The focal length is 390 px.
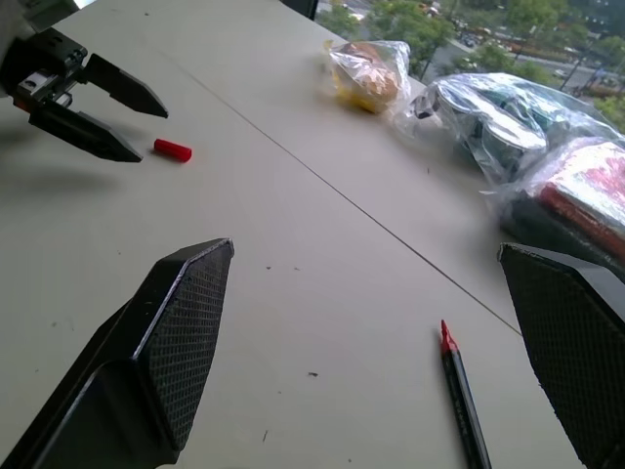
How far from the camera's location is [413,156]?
1.528 feet

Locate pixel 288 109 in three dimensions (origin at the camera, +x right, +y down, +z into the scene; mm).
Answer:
(-24, -157, 486)

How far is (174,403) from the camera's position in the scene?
0.067 m

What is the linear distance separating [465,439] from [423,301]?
103 millimetres

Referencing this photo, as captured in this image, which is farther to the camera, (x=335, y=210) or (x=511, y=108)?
(x=511, y=108)

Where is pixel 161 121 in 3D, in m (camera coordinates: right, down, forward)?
(-0.152, -0.117, 0.399)

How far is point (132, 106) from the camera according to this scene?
0.352 metres

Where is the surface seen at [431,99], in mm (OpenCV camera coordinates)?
(158, -172, 489)

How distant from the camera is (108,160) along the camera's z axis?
331 mm

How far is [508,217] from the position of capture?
0.371m

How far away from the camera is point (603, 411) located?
65 millimetres

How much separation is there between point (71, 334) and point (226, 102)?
0.337 meters

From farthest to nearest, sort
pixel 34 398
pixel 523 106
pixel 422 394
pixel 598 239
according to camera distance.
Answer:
1. pixel 523 106
2. pixel 598 239
3. pixel 422 394
4. pixel 34 398

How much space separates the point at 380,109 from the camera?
0.515 m

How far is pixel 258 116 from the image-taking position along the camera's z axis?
458mm

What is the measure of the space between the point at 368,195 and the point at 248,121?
0.559ft

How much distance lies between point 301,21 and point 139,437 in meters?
0.832

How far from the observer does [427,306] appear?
0.294 metres

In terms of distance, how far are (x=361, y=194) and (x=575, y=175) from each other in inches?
7.79

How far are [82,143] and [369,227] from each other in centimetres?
24.3

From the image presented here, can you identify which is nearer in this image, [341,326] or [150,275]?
[150,275]

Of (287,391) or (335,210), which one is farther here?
(335,210)

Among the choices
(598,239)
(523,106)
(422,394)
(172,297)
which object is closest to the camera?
(172,297)
